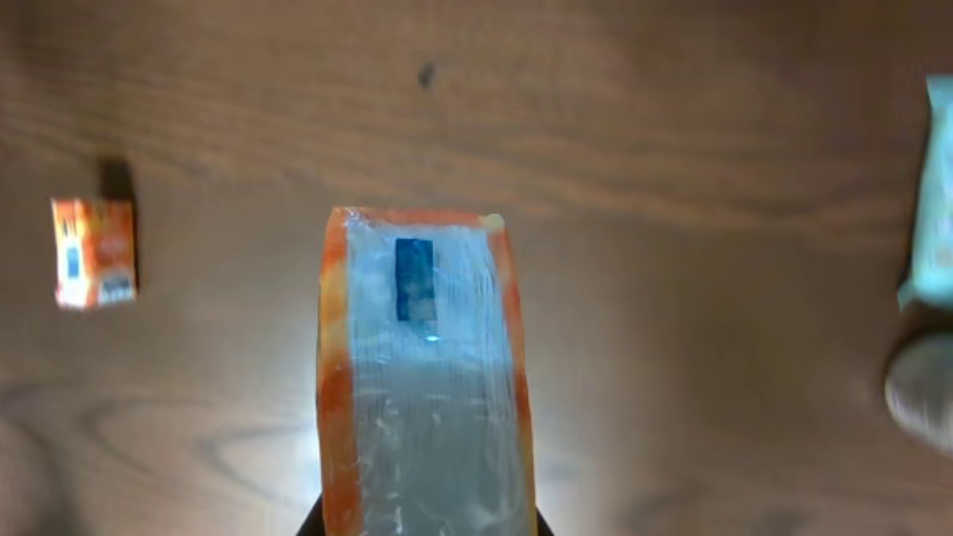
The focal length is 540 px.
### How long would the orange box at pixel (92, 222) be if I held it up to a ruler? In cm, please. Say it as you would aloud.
seven centimetres

